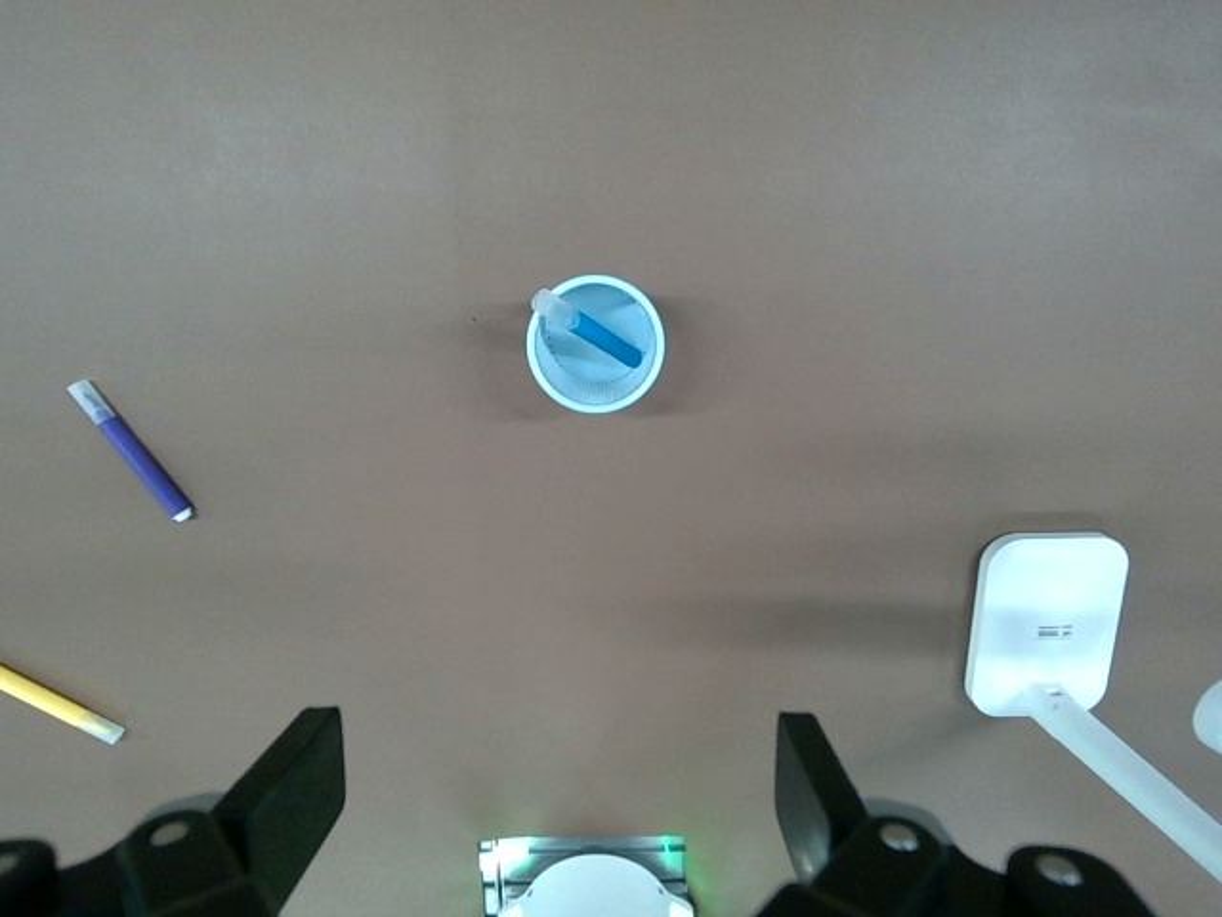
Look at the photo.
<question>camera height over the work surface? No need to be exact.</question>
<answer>The camera is at 58 centimeters.</answer>
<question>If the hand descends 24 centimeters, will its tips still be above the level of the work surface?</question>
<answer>yep</answer>
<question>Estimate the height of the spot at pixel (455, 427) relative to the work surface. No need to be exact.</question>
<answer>It's 0 centimeters up.</answer>
